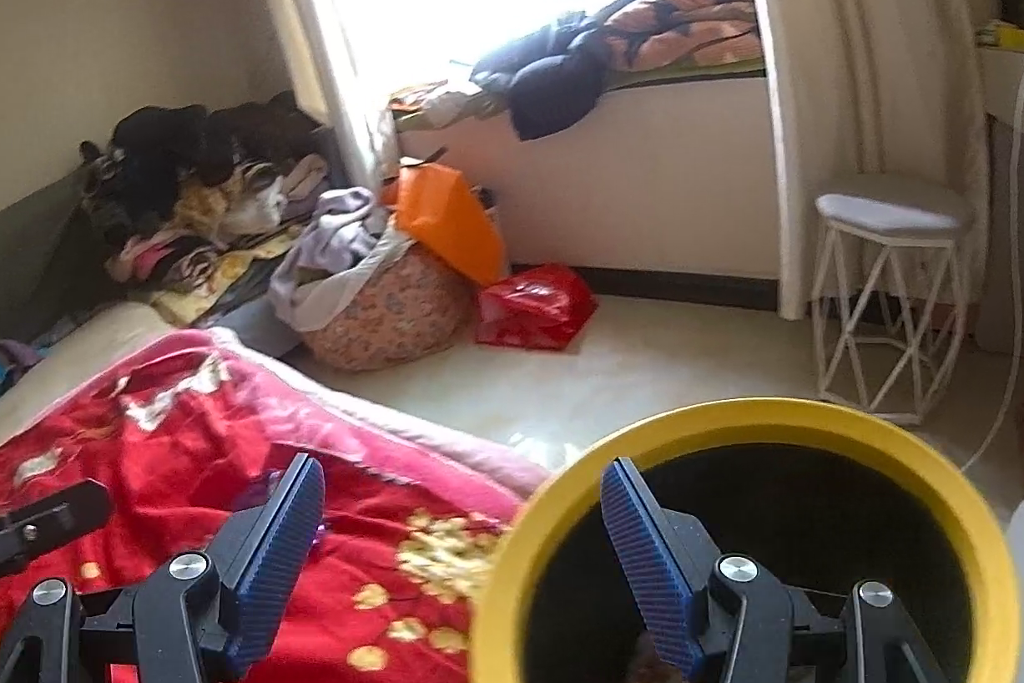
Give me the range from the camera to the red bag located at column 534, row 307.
Roughly 1.42 meters from the viewpoint.
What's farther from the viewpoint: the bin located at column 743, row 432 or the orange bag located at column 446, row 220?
the orange bag
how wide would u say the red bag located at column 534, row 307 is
Probably around 0.36 meters.
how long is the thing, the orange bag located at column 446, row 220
Estimated 0.41 meters.
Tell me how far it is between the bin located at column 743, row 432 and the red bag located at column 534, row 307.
Looks like 1.17 meters.
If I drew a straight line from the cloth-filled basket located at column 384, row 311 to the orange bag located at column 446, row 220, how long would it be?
They're about 0.32 meters apart.
